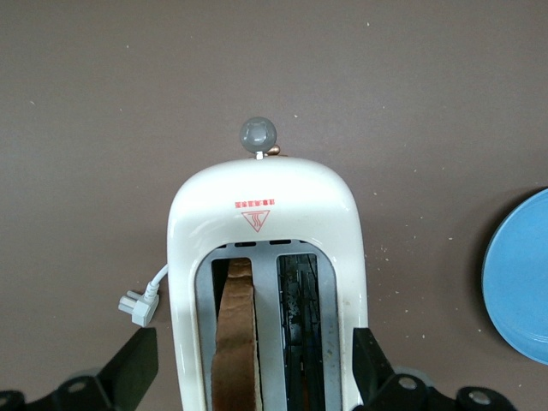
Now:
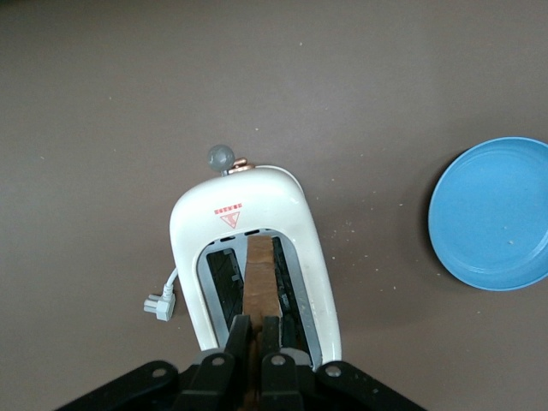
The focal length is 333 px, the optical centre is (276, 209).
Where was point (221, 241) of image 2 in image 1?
[236, 245]
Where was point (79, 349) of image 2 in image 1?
[32, 340]
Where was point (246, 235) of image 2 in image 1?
[271, 243]
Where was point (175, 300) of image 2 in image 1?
[158, 303]
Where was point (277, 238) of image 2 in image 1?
[313, 256]
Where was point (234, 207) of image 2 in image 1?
[263, 203]
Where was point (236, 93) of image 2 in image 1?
[279, 69]
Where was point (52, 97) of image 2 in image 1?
[58, 32]
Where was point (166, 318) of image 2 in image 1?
[143, 323]
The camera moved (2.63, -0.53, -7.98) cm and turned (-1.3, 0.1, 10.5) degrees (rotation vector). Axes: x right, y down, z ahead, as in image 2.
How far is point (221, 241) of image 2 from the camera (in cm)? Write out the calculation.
Match in image 1: (236, 245)
Lens distortion: small
Corrected for the turn = (236, 245) rotated by (1.3, -0.1, -10.5) degrees = (242, 244)
Disparity in x = 242 - 221 = 21 px
Pixels from centre = 242 - 276 = -34 px
Depth = (focal length * move right - pixels from centre * move ahead) / disparity = (333 * 2.63 - (-34) * (-7.98)) / 21 = (875.79 - 271.32) / 21 = 604.47 / 21 = 28.8 cm
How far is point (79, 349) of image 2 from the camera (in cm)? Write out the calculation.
Match in image 1: (32, 340)
Lens distortion: small
Corrected for the turn = (32, 340) rotated by (1.3, -0.1, -10.5) degrees = (61, 373)
Disparity in y = 373 - 349 = 24 px
Pixels from centre = 373 - 209 = 164 px
Depth = (focal length * move down - pixels from centre * move ahead) / disparity = (333 * (-0.53) - 164 * (-7.98)) / 24 = (-176.49 - (-1308.72)) / 24 = 1132.23 / 24 = 47.2 cm
